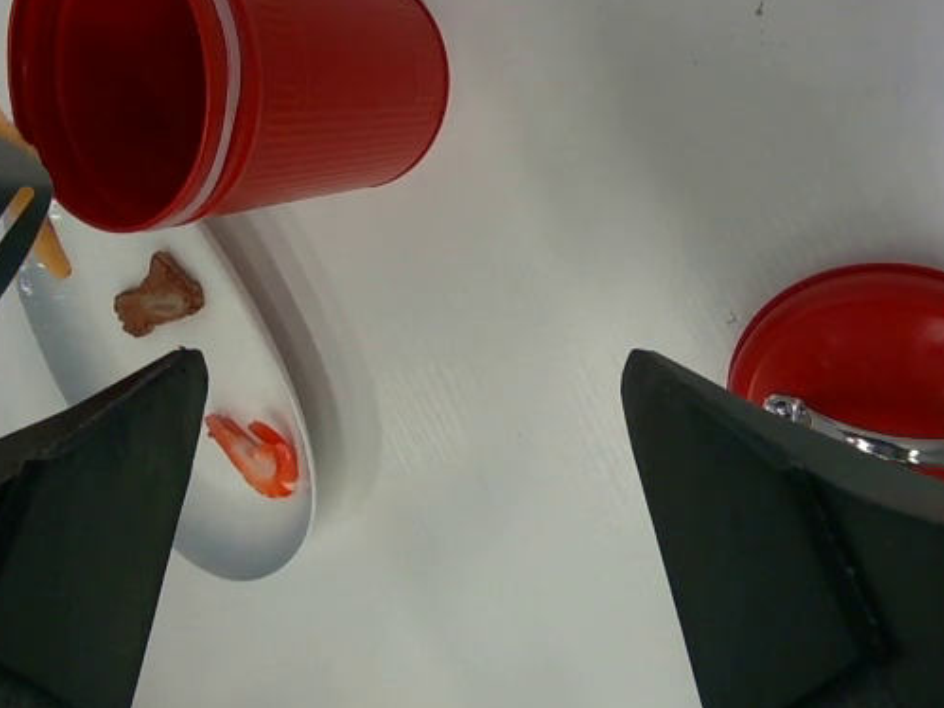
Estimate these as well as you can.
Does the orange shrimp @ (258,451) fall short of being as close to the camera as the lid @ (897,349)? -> yes
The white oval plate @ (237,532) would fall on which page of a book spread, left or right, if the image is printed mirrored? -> right
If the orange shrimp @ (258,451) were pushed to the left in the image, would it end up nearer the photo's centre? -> no
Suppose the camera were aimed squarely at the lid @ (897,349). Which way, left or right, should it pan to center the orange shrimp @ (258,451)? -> left
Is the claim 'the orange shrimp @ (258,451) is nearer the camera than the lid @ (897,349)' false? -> yes
